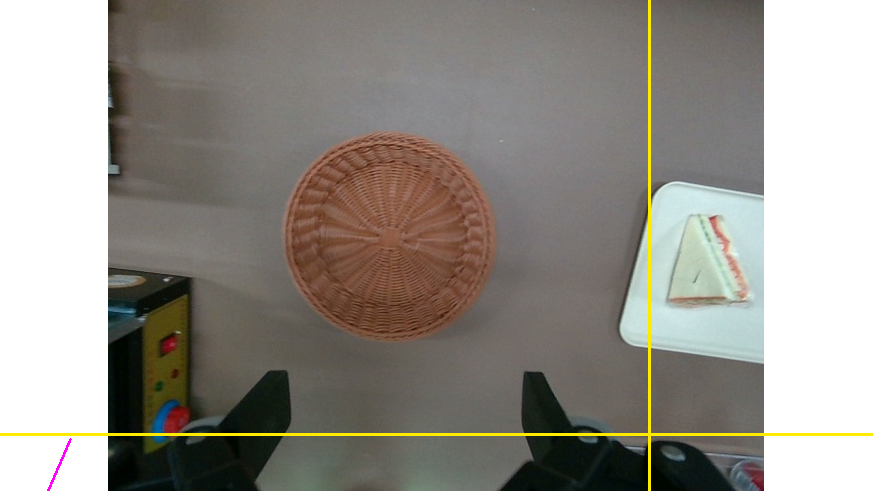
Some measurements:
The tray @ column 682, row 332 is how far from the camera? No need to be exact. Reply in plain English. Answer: The camera depth at the tray @ column 682, row 332 is 647 millimetres.
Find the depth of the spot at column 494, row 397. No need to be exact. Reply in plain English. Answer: Judging by eye, the spot at column 494, row 397 is 664 millimetres from the camera.
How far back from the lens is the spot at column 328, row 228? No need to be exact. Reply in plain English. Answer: In camera coordinates, the spot at column 328, row 228 has a depth of 589 millimetres.
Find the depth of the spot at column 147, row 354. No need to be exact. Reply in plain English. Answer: The spot at column 147, row 354 appears at a camera distance of 521 millimetres.
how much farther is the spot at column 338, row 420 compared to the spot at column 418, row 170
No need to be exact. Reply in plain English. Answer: The distance from the camera to the spot at column 338, row 420 minus the distance to the spot at column 418, row 170 comes out to 92 millimetres.
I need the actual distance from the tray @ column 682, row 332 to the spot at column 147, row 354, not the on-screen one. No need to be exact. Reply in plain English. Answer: Measured in 3D, the distance from the tray @ column 682, row 332 to the spot at column 147, row 354 is 793 millimetres.
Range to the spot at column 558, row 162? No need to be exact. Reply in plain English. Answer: The camera's distance to the spot at column 558, row 162 comes out to 591 millimetres.
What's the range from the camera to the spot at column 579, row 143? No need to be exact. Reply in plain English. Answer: From the lens, the spot at column 579, row 143 is about 587 millimetres away.
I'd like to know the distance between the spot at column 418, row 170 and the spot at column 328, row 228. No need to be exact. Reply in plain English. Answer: The distance separating the spot at column 418, row 170 and the spot at column 328, row 228 is roughly 159 millimetres.
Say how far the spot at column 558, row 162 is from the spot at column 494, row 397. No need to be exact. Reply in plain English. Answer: Taking depth into account, the spot at column 558, row 162 and the spot at column 494, row 397 are 393 millimetres apart.
